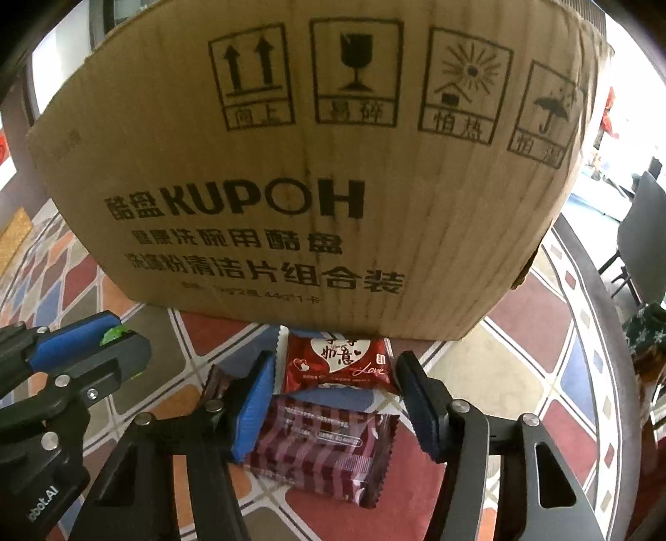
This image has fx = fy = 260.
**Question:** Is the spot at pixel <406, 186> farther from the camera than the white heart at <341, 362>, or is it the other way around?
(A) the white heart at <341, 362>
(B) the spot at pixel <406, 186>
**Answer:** (A)

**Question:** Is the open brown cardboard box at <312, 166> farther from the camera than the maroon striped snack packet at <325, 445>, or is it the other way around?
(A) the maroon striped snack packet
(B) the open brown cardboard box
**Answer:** (A)

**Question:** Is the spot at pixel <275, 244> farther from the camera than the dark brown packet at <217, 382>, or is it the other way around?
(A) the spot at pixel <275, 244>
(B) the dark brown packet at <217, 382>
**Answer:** (B)

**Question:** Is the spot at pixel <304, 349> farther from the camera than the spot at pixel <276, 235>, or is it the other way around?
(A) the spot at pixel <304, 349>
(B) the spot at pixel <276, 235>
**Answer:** (A)

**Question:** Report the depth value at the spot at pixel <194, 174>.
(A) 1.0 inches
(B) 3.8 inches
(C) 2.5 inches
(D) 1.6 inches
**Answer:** (C)

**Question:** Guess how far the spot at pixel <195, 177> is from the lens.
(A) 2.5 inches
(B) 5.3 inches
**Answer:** (A)

